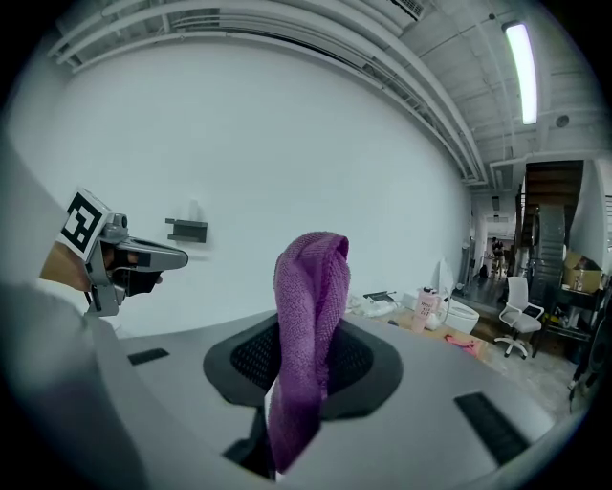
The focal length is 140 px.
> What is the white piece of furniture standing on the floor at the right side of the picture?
An office chair on wheels
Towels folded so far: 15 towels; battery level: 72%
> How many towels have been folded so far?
So far, 15 towels have been folded.
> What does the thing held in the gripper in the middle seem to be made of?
It seems to be made of soft, fuzzy fabric, like terry towelling.
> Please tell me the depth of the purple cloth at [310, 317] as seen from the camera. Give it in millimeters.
78 mm
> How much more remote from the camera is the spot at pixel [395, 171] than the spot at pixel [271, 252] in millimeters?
286 mm
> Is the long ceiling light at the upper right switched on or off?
The ceiling light is switched on.
